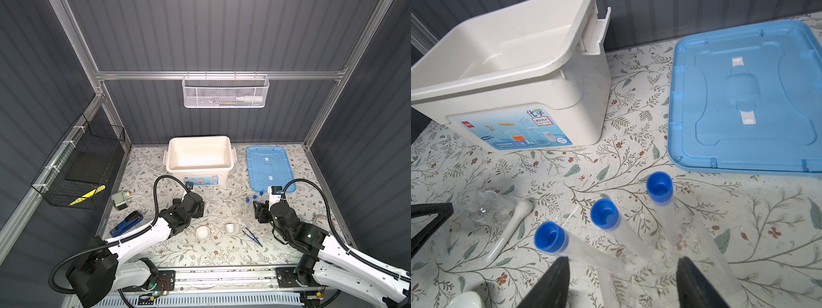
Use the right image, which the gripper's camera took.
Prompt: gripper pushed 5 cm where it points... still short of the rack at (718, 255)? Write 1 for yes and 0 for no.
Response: 1

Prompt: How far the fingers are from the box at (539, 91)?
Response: Straight-line range from the fingertips to the box at (539, 91): 23.1 cm.

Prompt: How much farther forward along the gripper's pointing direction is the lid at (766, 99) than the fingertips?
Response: Along where the gripper points, the separation between its tips and the lid at (766, 99) is 25.5 cm.

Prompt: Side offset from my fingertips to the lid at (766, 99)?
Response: Centering the tool tip on the lid at (766, 99) calls for a sideways translation of 23.9 cm to the right.

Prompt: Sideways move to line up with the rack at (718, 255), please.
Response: Lining my fingers up with the rack at (718, 255) takes a sideways move of 11.3 cm to the right.

